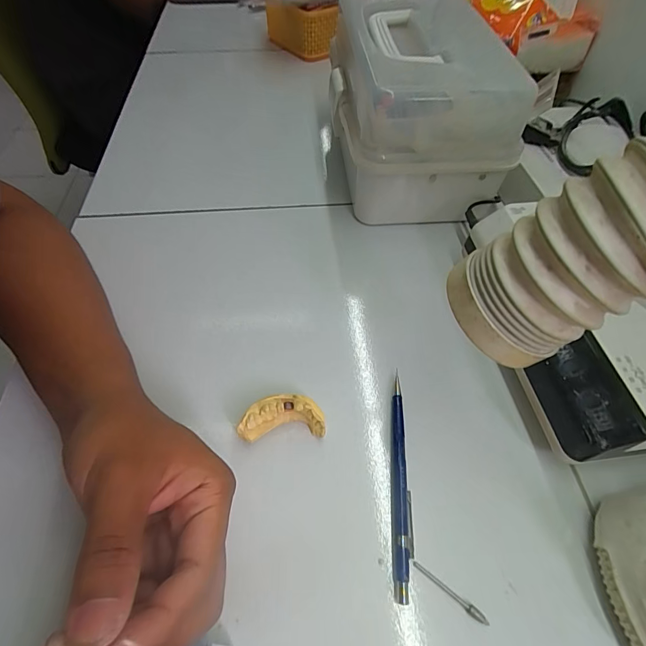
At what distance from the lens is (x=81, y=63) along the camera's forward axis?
31.65 inches

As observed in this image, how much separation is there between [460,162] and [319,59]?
38.6 centimetres

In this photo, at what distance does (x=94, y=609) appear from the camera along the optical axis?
0.13 m

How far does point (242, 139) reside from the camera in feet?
2.83

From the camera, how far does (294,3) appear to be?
522 millimetres

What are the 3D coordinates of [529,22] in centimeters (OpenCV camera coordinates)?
(23.0, -33.4, 41.1)

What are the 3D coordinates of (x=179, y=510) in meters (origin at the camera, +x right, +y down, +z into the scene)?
(-0.068, 0.088, 0.174)

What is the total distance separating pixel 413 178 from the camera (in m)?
0.33

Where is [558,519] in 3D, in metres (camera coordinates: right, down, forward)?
(0.145, 0.121, 0.227)

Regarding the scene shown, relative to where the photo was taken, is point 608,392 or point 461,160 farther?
point 461,160

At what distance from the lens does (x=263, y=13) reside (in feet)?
2.11

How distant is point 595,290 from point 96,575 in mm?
211

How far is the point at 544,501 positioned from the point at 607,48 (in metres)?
0.56

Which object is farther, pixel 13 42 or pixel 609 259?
pixel 13 42

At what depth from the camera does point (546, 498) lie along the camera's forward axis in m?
0.23

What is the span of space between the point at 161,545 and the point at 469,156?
0.35 meters

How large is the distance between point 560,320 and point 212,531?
0.18 metres

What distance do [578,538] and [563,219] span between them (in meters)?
0.20

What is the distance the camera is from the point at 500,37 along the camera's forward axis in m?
0.42

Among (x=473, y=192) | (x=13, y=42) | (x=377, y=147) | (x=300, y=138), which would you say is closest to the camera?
(x=377, y=147)

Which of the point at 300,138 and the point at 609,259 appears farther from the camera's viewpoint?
the point at 300,138

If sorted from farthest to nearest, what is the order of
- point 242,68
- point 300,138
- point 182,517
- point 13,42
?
point 13,42 → point 300,138 → point 242,68 → point 182,517

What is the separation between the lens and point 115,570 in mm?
136
